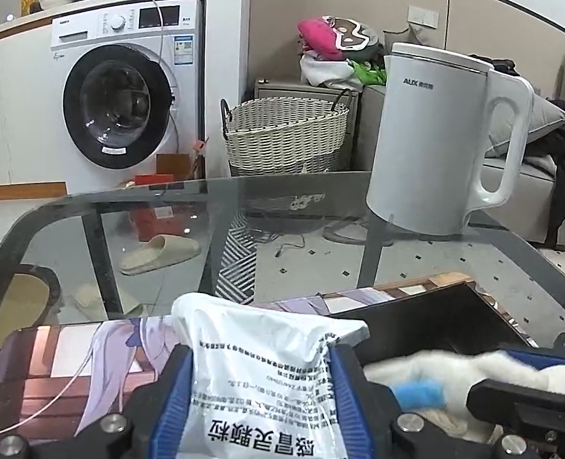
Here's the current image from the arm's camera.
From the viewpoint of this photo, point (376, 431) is 7 centimeters away.
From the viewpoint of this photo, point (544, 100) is 114 centimeters away.
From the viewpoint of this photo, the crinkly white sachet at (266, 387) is 11 centimeters away.
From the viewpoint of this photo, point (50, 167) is 141 centimeters away.
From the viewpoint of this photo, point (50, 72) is 115 centimeters away.
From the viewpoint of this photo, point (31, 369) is 20 centimeters away.
